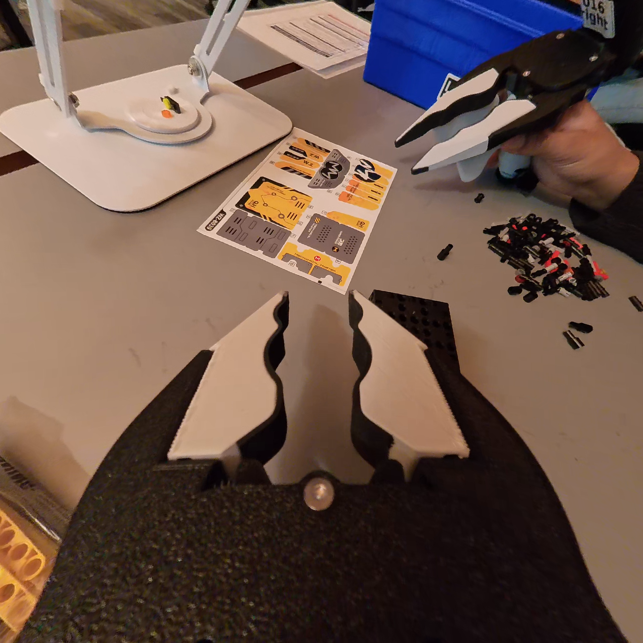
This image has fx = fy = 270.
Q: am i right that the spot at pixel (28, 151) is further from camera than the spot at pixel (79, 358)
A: yes
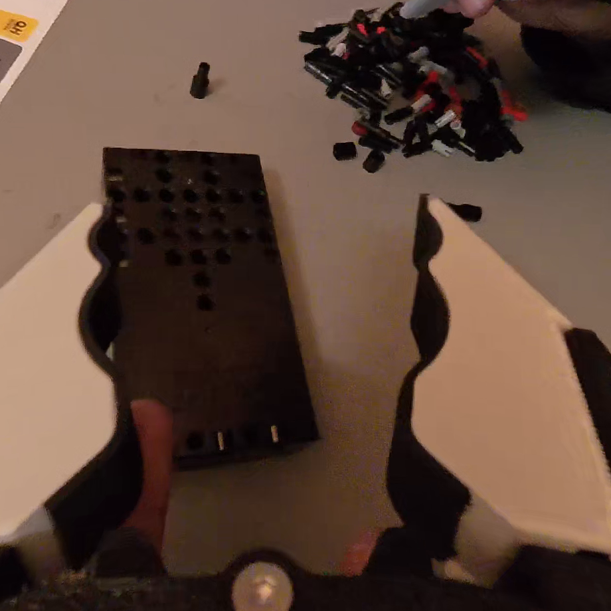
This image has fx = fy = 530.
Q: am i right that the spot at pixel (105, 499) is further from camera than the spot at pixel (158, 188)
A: no
